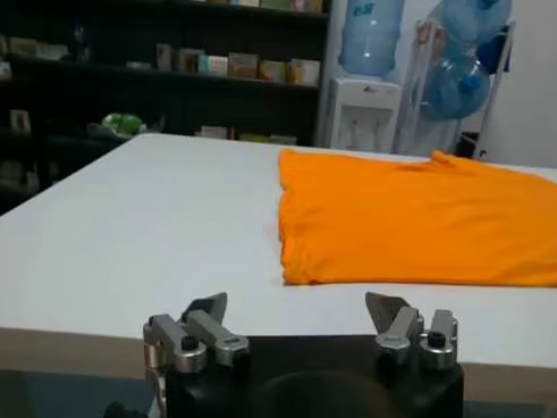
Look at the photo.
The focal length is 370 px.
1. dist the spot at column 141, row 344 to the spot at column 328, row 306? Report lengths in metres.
0.146
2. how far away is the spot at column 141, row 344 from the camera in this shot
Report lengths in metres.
0.258
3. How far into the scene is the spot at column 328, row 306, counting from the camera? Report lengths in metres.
0.308
